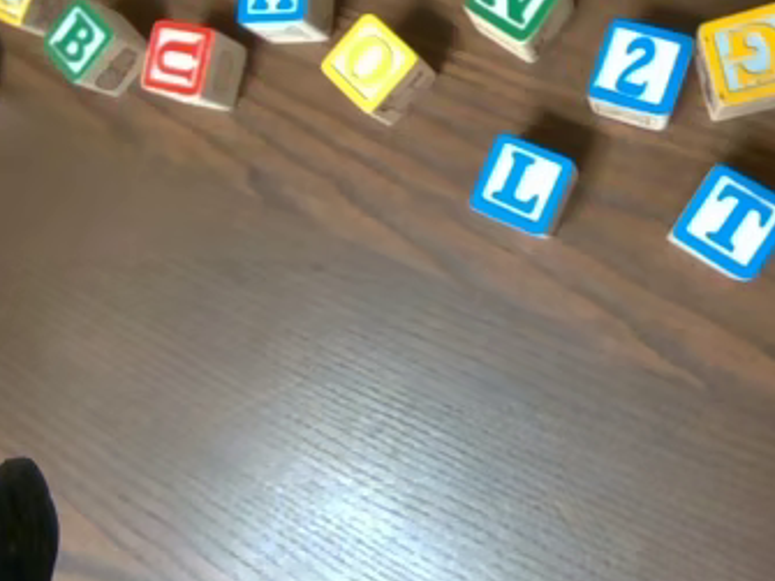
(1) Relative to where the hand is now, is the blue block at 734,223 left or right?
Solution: Right
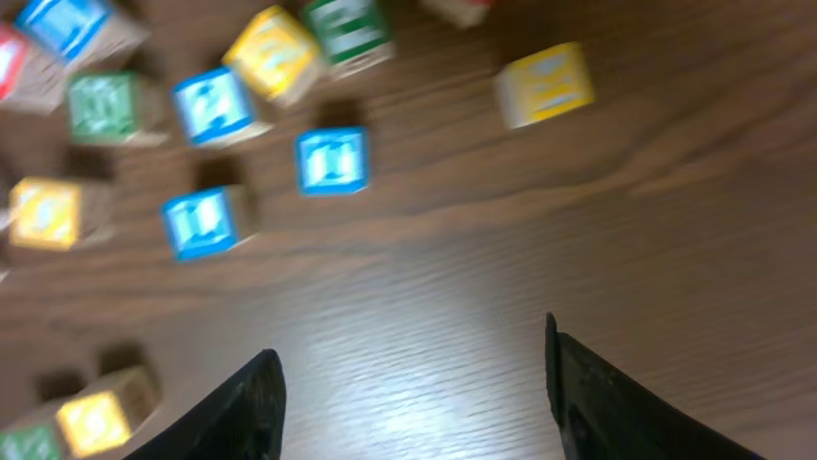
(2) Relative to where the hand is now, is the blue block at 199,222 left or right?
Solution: Left
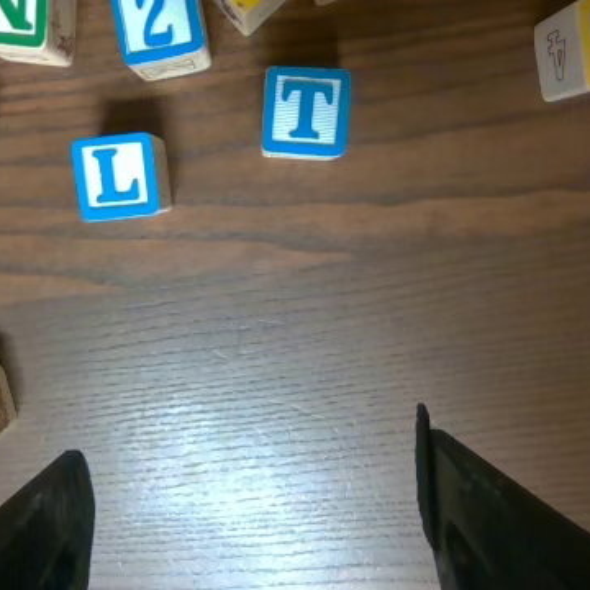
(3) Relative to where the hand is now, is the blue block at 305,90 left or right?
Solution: Right
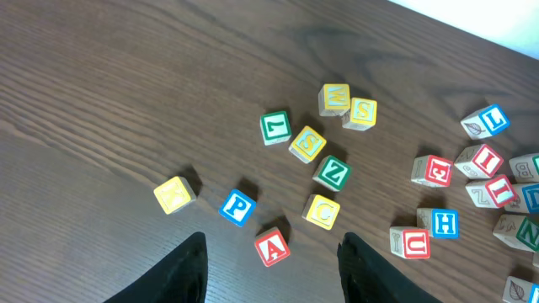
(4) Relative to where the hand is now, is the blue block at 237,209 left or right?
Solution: Left
